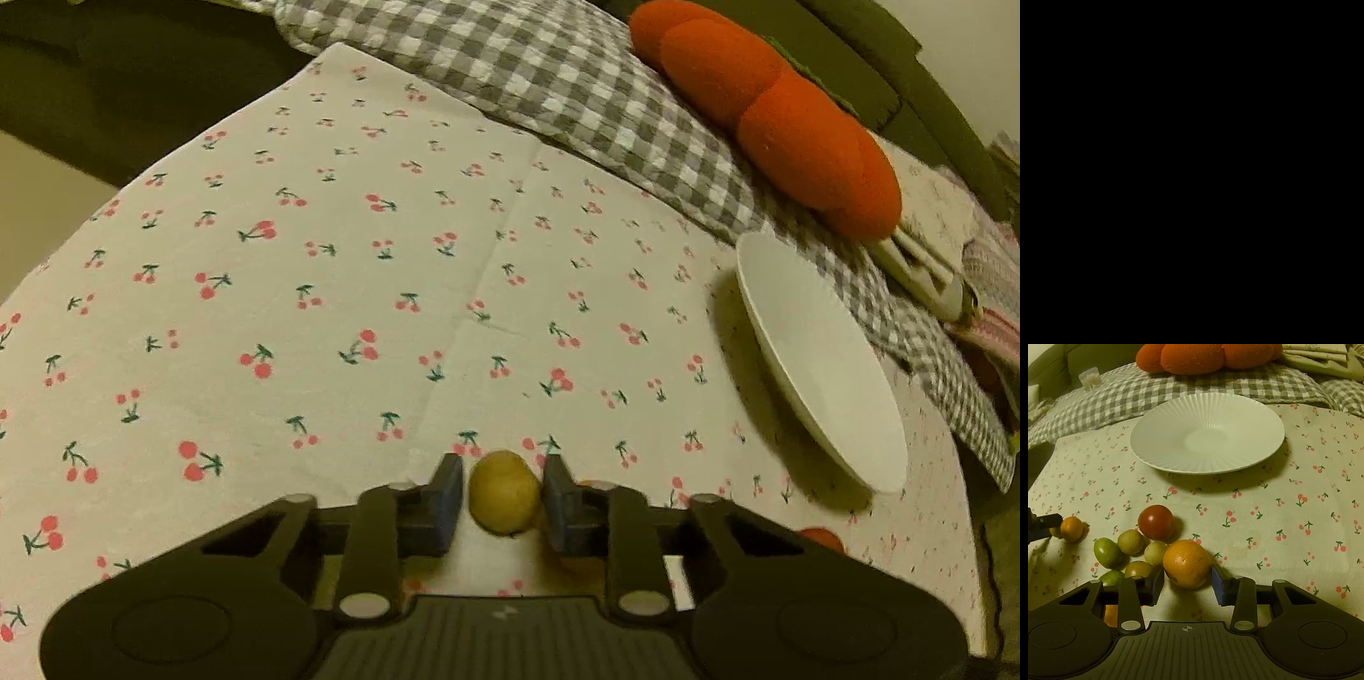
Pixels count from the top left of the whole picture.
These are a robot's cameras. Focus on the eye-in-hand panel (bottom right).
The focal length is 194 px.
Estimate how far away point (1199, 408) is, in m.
0.291
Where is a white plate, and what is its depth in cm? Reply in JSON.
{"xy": [1161, 457], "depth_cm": 23.1}
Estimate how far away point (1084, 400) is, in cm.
39.9
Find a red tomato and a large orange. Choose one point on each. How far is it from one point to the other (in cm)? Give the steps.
Red tomato: at (1156, 525), depth ~ 18.5 cm
Large orange: at (1186, 563), depth ~ 15.0 cm
Difference across the image ~ 4.2 cm
Depth difference = 18.5 - 15.0 = 3.5 cm
Distance = sqrt(difference across the image**2 + depth difference**2) = sqrt(4.2**2 + 3.5**2) = 5.5 cm
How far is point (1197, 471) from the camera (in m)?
0.188
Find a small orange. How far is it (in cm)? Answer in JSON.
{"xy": [1071, 529], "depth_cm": 22.0}
